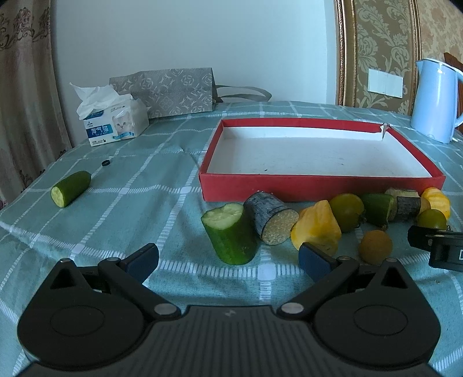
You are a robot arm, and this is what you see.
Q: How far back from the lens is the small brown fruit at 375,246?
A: around 0.135 meters
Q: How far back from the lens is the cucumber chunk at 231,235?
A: around 0.147 meters
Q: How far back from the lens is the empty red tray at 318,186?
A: around 0.198 meters
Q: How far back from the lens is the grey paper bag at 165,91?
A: around 0.496 meters
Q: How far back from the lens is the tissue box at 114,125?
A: around 0.405 meters
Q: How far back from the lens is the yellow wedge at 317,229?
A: around 0.151 meters
